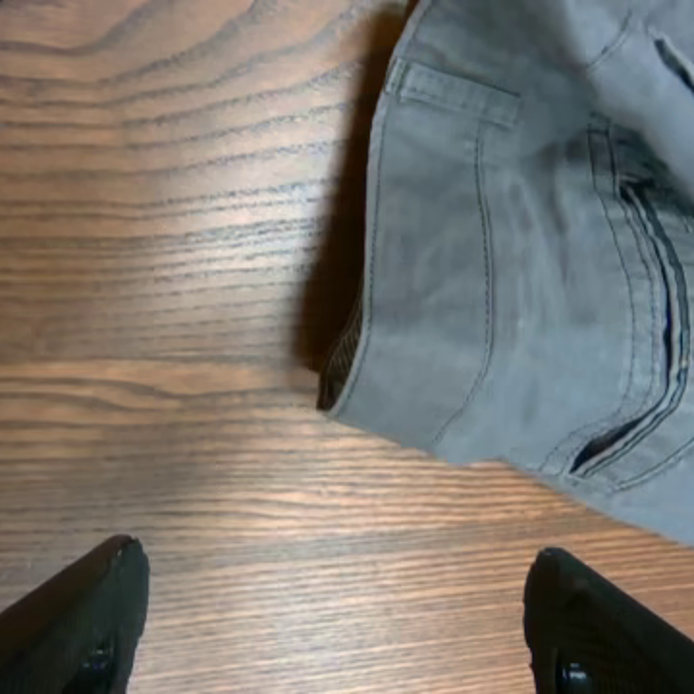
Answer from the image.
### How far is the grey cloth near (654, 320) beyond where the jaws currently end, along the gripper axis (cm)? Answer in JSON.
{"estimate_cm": 13.4}

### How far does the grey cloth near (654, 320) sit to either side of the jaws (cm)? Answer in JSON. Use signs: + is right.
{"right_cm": 11.2}

